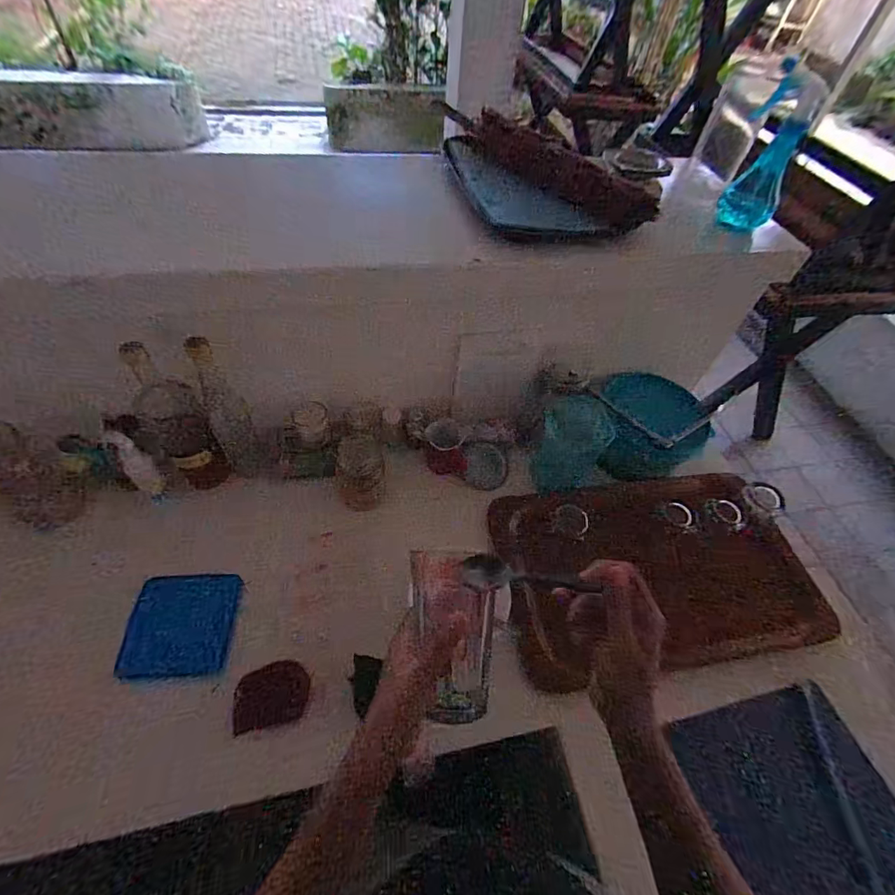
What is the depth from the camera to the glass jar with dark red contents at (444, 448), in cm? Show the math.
Opposite edges: (445, 417), (444, 475)
Physical span across the view ≈ 10.9 cm
Span in pixels = √((445 - 444)² + (475 - 417)²) = 58 px
Focal length ≈ 440 px
Distance = focal length · physical span / span in pixels = 440 · 10.9 / 58 = 82.7 cm
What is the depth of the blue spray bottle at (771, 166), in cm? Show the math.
Opposite edges: (802, 63), (729, 230)
Physical span across the view ≈ 27.7 cm
Span in pixels = √((802 - 729)² + (230 - 63)²) = 182 px
Distance = focal length · physical span / span in pixels = 440 · 27.7 / 182 = 67.0 cm
